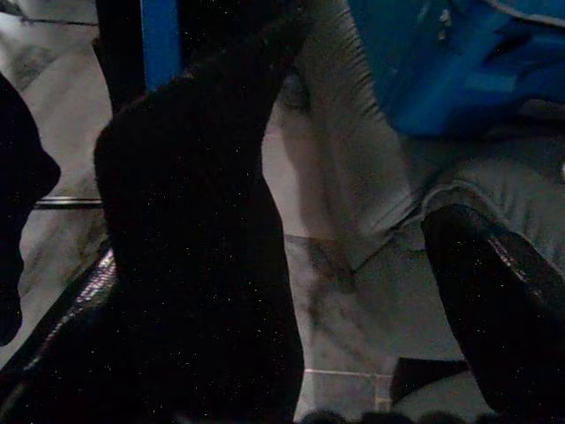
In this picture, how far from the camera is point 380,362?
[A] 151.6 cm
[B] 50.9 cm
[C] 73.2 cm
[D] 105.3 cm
[C] 73.2 cm
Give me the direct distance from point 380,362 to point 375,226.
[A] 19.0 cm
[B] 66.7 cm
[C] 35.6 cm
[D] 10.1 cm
[C] 35.6 cm
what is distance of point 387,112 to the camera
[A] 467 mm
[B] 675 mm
[A] 467 mm
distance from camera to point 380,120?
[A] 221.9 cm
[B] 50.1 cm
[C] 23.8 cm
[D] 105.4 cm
[B] 50.1 cm
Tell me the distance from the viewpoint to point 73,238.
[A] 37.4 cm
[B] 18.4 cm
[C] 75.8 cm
[C] 75.8 cm
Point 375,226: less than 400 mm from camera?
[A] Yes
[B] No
[B] No
